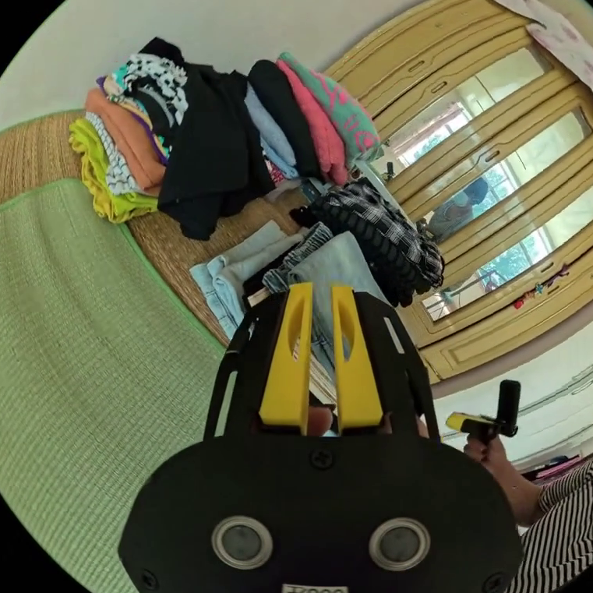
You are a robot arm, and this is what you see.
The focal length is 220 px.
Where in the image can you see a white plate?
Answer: I don't see a white plate.
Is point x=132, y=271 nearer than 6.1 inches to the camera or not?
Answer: No.
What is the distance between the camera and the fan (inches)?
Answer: I'd need a view that shows the fan, and this one doesn't.
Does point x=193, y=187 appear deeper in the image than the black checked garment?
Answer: No.
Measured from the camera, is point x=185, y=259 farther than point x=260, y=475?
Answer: Yes.
